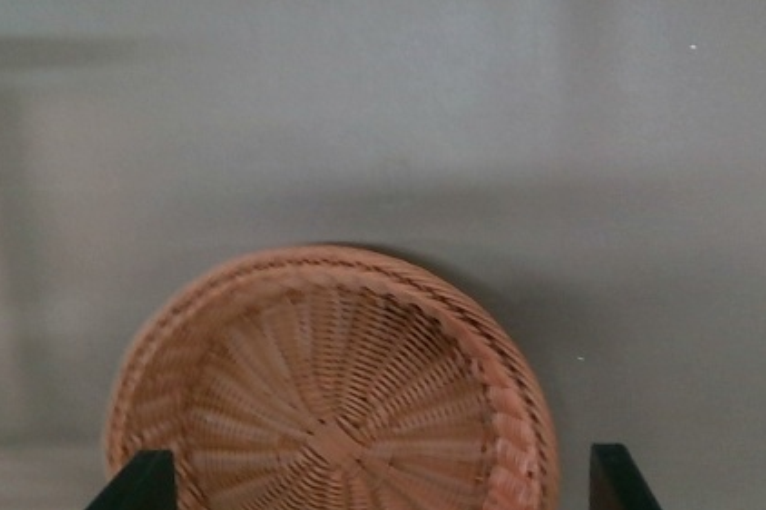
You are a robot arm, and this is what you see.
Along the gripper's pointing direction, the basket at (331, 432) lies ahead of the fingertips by 0.311 m.
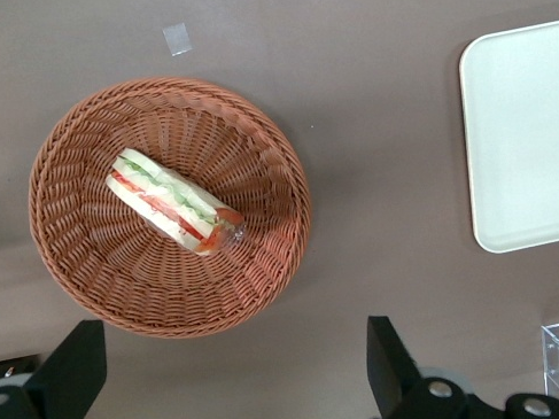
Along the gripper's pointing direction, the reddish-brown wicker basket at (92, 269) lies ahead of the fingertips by 0.333 m.
